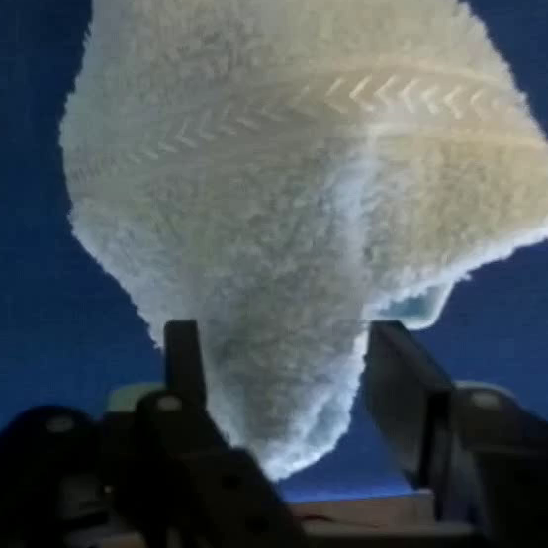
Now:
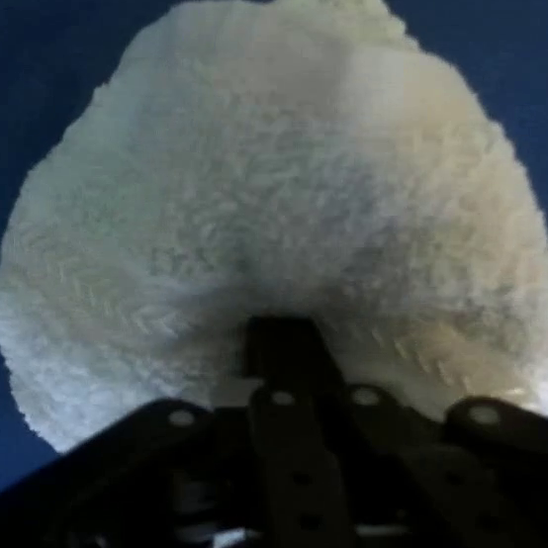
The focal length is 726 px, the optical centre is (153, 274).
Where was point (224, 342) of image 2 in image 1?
moved
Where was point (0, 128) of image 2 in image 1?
[13, 99]
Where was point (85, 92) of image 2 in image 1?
[77, 46]
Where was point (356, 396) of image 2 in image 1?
on the gripper
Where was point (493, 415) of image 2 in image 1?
on the gripper
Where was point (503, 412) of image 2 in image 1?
on the gripper
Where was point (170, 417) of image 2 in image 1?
on the gripper
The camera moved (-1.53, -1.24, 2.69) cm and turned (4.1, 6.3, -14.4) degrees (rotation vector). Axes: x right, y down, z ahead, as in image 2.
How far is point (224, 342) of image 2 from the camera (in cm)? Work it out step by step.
Match in image 1: it moved, so can't triangulate
Depth by eye ≈ 16.7 cm
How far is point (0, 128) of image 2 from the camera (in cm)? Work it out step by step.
Match in image 1: (13, 99)
Lens distortion: small
Corrected for the turn = (13, 99) rotated by (-4.1, -6.3, 14.4) degrees = (-26, 110)
Disparity in x = -26 - 0 = -26 px
Pixels from centre = -26 - 153 = -179 px
Depth = (focal length * move right - pixels from centre * move ahead) / disparity = (726 * (-1.53) - (-179) * 2.69) / (-26) = (-1110.78 - (-481.51)) / (-26) = -629.27 / (-26) = 24.2 cm
